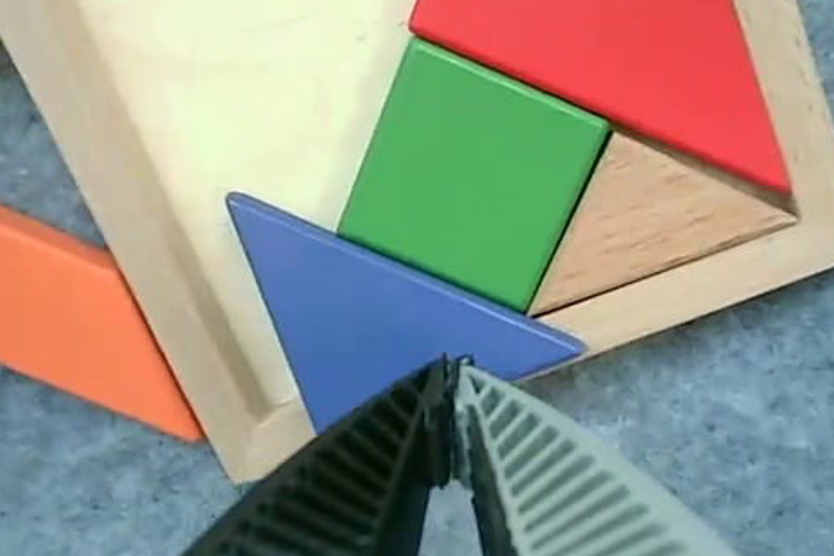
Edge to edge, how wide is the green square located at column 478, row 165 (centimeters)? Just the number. 3.5
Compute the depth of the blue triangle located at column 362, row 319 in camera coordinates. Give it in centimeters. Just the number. 13.7
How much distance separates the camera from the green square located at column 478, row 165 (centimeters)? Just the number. 13.0
